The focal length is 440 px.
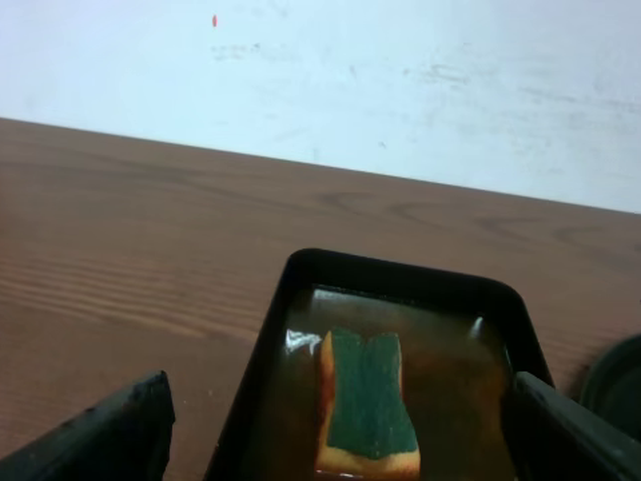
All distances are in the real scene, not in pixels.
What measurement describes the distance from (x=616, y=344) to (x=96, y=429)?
1.342 feet

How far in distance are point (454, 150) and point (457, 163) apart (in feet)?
0.066

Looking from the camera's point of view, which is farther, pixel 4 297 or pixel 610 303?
pixel 610 303

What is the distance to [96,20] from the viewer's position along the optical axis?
54.5cm

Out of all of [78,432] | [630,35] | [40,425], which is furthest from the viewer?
[630,35]

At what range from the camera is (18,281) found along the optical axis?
0.348 m

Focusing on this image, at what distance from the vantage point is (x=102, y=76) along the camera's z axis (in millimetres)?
581

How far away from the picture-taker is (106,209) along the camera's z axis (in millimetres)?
452

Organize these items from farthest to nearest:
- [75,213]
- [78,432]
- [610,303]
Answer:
[75,213] > [610,303] > [78,432]

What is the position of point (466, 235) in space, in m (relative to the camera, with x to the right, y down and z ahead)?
(0.166, -0.005, 0.484)

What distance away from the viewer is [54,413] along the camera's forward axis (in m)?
0.255

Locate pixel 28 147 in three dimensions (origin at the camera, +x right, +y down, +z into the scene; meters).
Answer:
(-0.366, -0.117, 0.556)

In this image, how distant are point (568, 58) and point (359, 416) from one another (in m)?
0.492

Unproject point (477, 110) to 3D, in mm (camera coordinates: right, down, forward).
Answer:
(200, -166, 543)

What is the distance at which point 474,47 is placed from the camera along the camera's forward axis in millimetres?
505

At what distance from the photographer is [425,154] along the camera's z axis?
582mm

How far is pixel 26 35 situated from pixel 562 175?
2.390 ft

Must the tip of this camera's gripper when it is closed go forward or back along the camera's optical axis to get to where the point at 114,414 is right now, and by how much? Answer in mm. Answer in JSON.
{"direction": "back", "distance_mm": 19}

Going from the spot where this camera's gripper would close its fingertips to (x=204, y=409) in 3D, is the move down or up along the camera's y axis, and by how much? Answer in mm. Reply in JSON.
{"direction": "down", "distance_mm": 70}

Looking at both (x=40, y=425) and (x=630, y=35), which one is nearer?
(x=40, y=425)

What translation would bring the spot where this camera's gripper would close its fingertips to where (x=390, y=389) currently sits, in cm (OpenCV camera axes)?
(3.8, 5.3, 15.6)

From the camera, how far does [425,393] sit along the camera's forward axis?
290 mm

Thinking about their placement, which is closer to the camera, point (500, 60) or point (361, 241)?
point (361, 241)

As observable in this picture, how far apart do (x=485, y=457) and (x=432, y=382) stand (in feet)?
0.190

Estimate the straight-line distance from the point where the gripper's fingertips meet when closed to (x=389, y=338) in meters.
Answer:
0.197

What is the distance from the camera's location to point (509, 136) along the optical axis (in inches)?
21.93

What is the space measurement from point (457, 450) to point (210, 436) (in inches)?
5.79
